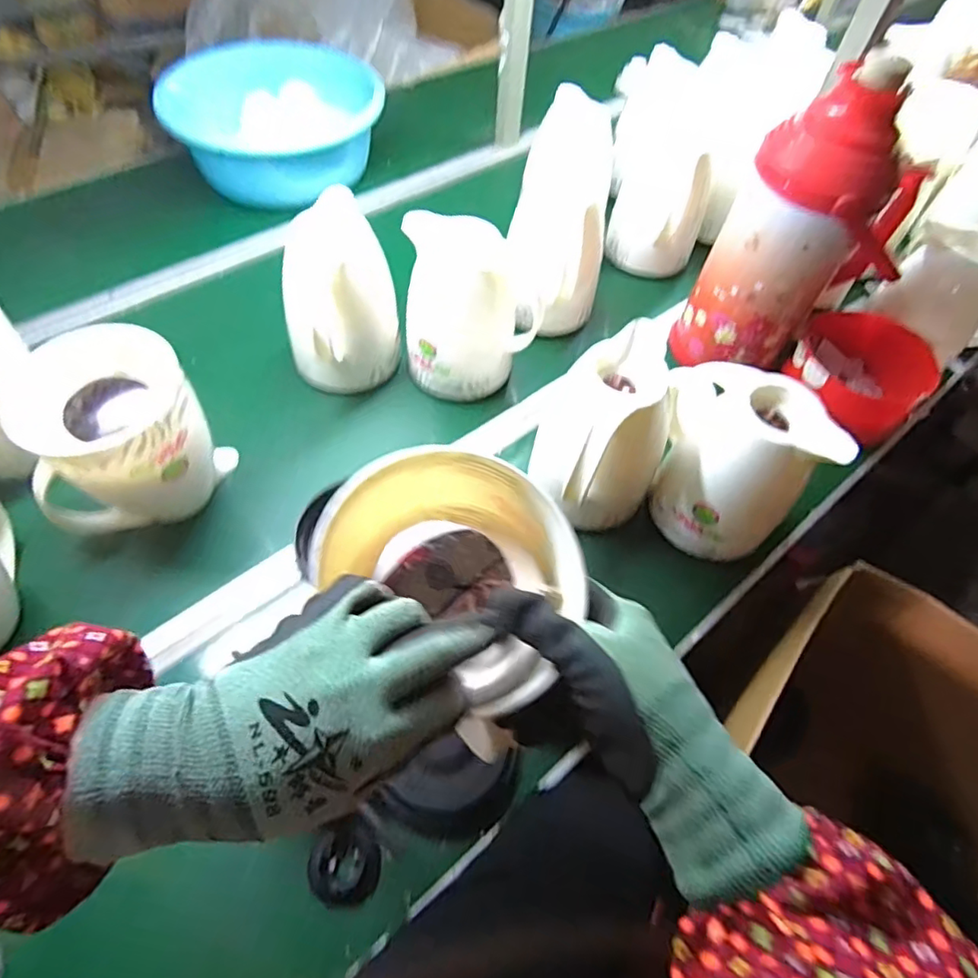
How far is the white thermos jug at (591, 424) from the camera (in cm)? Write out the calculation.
Edges: (661, 327), (566, 517)
True size ≈ 23.2 cm
Apparent size = √((661 - 566)² + (517 - 327)²) = 212 px
Focal length ≈ 580 px
Depth = focal length · true size / apparent size = 580 · 23.2 / 212 = 63.5 cm
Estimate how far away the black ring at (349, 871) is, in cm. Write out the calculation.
Edges: (345, 824), (345, 908)
True size ≈ 7.2 cm
Apparent size = 908 - 824 = 84 px
Depth = focal length · true size / apparent size = 580 · 7.2 / 84 = 49.7 cm
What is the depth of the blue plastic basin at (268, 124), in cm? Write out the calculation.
Edges: (152, 104), (384, 104)
True size ≈ 39.4 cm
Apparent size = 384 - 152 = 232 px
Depth = focal length · true size / apparent size = 580 · 39.4 / 232 = 98.5 cm
